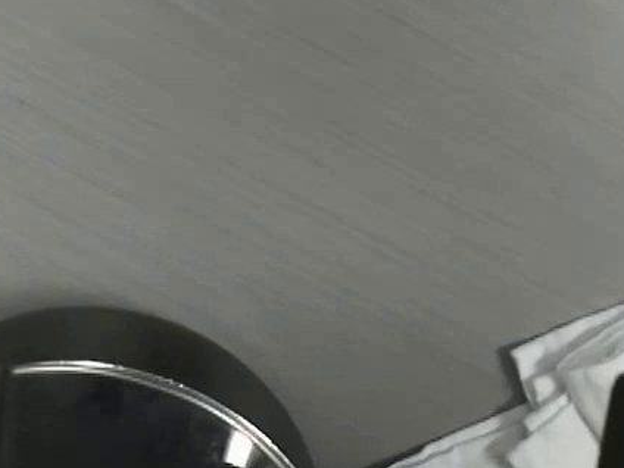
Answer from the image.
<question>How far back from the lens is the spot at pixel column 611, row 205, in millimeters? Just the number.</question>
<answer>559</answer>
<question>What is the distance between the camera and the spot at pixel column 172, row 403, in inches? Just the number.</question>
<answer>17.8</answer>
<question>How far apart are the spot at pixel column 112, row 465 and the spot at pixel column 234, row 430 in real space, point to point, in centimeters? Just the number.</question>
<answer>5.6</answer>
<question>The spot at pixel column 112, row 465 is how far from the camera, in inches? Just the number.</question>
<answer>18.1</answer>
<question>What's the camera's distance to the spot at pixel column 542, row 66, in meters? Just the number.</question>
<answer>0.538</answer>
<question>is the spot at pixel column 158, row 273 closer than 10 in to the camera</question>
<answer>no</answer>
